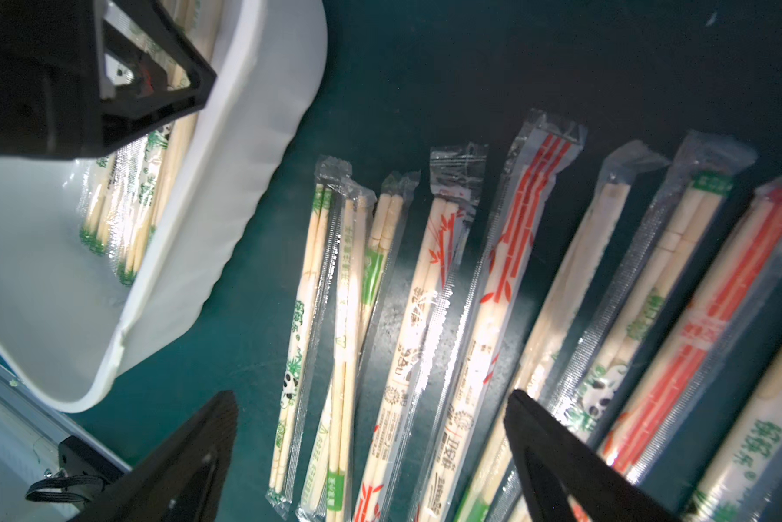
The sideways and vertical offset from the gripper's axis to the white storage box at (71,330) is 186 mm to the left and 38 mm down.
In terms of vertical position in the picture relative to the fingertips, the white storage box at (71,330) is further up.
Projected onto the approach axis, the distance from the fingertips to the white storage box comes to 79 mm.
